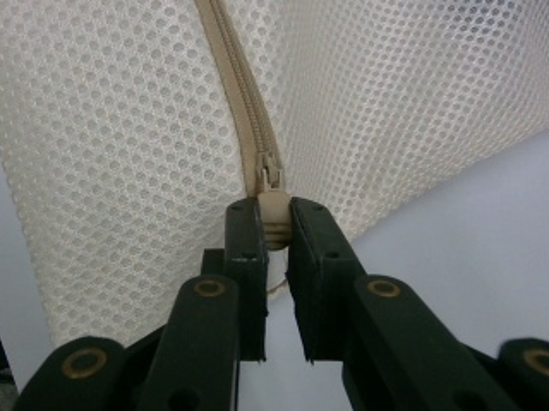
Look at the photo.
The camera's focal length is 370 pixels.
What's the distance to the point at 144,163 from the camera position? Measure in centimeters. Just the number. 10
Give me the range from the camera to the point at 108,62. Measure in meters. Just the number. 0.09
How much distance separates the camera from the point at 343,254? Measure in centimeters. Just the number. 8
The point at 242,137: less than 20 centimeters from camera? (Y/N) Y
